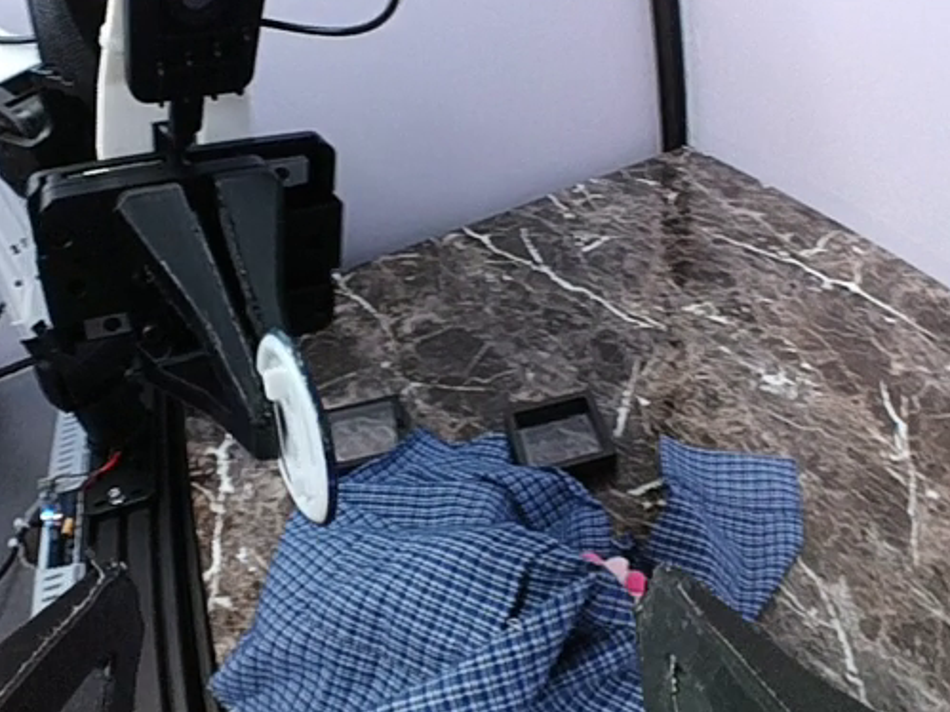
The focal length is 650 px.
(1) How deep is the cloth at pixel (x=448, y=608) relative to the fingertips, in the gripper's pointing direction?
Solution: 11.2 centimeters
(2) how to center the jaws on the cloth at pixel (x=448, y=608)? left or right, up or down, how much
Solution: right: 2.5 centimeters, then down: 15.7 centimeters
